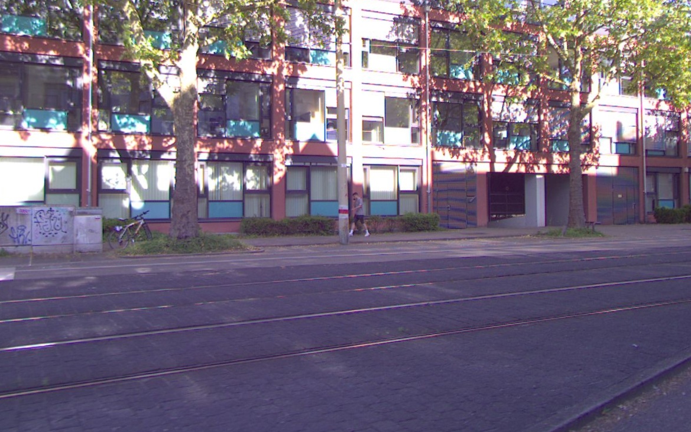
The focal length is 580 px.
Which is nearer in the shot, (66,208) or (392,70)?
(66,208)

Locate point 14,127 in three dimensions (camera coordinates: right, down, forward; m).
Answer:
(-11.54, -2.96, 19.29)

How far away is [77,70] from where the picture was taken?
2041cm

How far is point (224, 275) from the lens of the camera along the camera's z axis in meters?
10.0

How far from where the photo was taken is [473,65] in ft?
96.5

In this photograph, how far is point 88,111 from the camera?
2040cm

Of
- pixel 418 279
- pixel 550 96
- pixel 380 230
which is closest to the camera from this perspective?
pixel 418 279

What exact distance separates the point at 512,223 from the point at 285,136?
12158 millimetres

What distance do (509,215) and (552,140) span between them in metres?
4.50

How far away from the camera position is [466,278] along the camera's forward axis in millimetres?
9494

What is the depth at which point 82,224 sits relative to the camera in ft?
53.7

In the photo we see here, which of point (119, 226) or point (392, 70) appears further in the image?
point (392, 70)

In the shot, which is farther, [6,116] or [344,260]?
[6,116]

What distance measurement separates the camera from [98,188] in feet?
69.4

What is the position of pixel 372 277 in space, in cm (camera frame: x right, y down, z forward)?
(43, 96, 968)

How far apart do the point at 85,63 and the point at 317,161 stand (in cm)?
1022

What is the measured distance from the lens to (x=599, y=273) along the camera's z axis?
1021cm

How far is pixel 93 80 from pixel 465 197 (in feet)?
58.6

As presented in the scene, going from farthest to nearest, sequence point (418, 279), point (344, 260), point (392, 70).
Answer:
point (392, 70) > point (344, 260) > point (418, 279)

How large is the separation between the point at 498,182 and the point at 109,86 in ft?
80.9

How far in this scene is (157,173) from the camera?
73.1 ft

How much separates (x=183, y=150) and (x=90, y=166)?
221 inches

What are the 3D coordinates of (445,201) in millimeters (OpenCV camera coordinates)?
(4803, -688, 28642)
